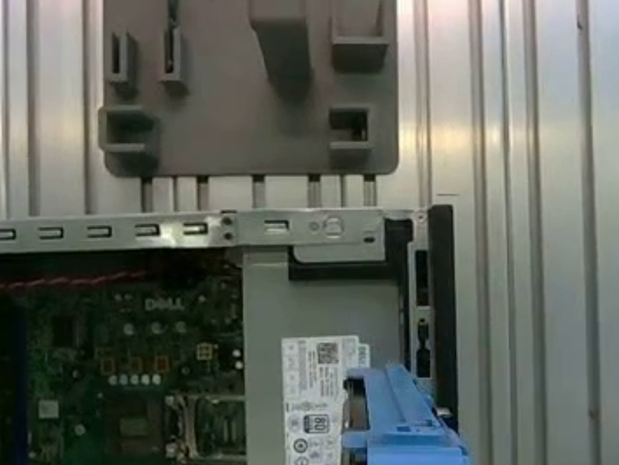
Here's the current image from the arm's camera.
**Question:** Straight-line distance, pixel x=443, y=48 to pixel x=499, y=144?
A: 11.6 centimeters
B: 8.1 centimeters
C: 24.1 centimeters
D: 16.7 centimeters
**Answer:** B

**Question:** How far off is pixel x=217, y=429 from whoever took this picture?
A: 16.4 centimeters
B: 27.8 centimeters
C: 47.2 centimeters
**Answer:** C

**Question:** Between pixel x=518, y=320 and pixel x=471, y=214, how far is it?
A: 8.4 centimeters
B: 4.0 centimeters
**Answer:** A

**Question:** Say which is nearer to the lens: pixel x=313, y=296 or pixel x=471, y=214.
A: pixel x=471, y=214
B: pixel x=313, y=296
**Answer:** B

**Question:** Any idea how far pixel x=217, y=429 is from pixel x=313, y=296?
A: 52.9 centimeters
B: 31.0 centimeters
C: 18.2 centimeters
D: 10.7 centimeters
**Answer:** C

**Question:** Range to pixel x=518, y=320?
A: 34.8 centimeters
B: 48.8 centimeters
**Answer:** B

